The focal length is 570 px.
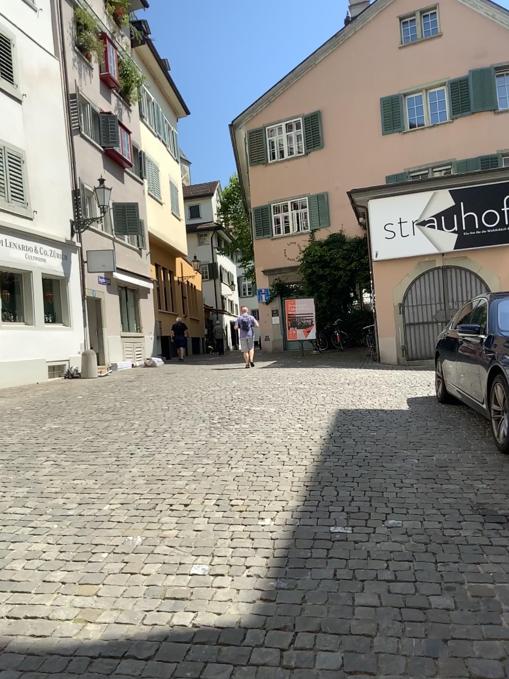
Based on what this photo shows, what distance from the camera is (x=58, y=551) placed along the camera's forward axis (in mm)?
3158

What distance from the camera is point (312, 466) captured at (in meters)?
4.57

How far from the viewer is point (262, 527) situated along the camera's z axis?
10.9 feet

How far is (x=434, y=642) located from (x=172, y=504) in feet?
6.81

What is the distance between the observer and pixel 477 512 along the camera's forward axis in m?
3.41

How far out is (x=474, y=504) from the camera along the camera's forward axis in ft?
11.6

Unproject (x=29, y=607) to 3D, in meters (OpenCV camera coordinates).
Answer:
(-1.02, 1.21, 2.55)

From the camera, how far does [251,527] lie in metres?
3.32

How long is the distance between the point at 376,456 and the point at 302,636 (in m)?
2.68

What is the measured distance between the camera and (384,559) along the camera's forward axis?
2.83m

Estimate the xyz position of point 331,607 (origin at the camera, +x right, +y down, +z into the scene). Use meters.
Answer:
(0.32, 1.15, 2.42)

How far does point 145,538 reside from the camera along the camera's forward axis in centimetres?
323

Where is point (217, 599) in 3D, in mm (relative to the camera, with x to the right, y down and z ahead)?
(-170, 1166, 2520)

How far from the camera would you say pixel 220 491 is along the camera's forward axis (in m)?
4.07
